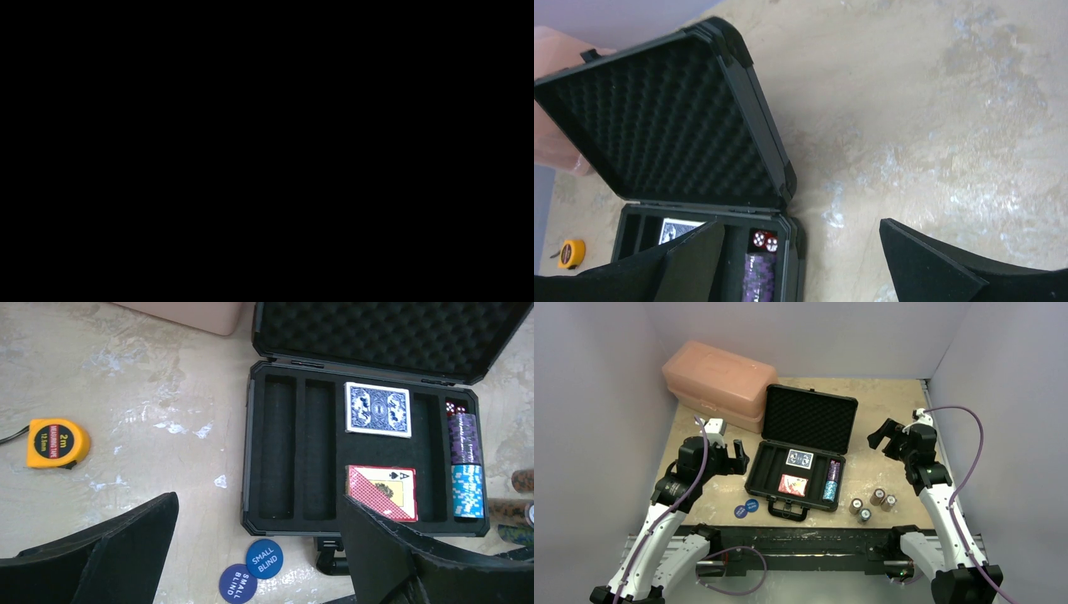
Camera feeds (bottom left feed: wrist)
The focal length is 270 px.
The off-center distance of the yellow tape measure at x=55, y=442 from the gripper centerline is 9.3in left.
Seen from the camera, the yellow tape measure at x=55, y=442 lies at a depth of 11.9in.
